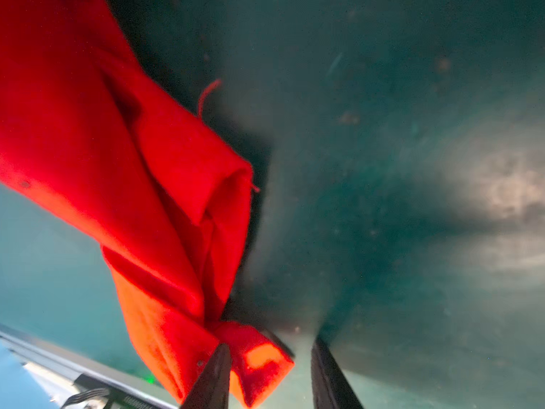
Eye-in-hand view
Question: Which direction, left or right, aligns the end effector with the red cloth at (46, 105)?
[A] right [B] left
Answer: B

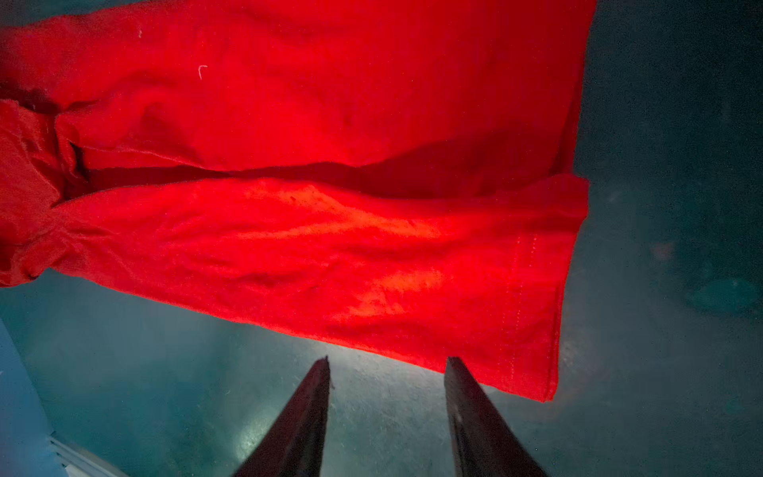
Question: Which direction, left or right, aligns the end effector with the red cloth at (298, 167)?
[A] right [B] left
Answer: B

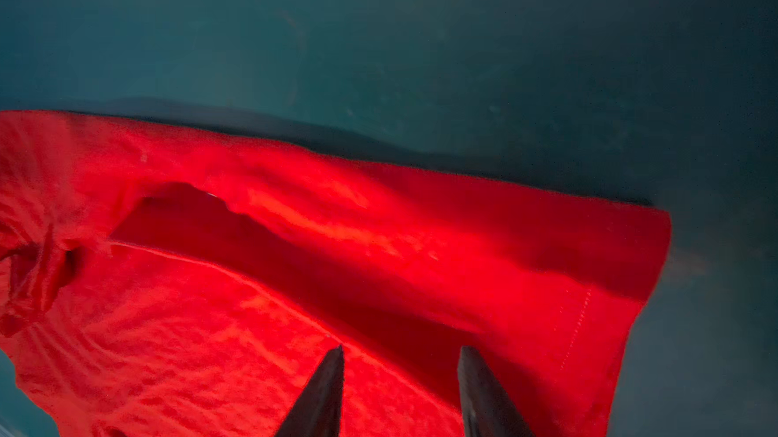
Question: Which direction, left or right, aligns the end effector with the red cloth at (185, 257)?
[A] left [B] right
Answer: A

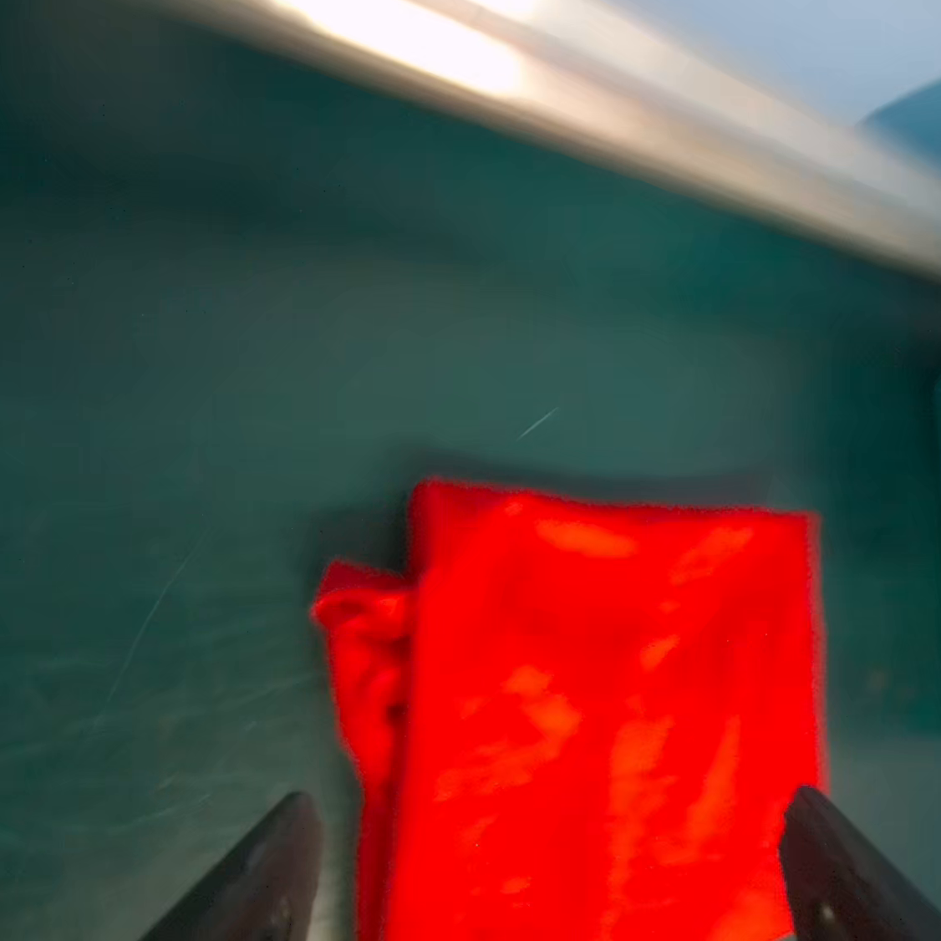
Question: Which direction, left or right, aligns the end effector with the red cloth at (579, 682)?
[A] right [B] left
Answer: A

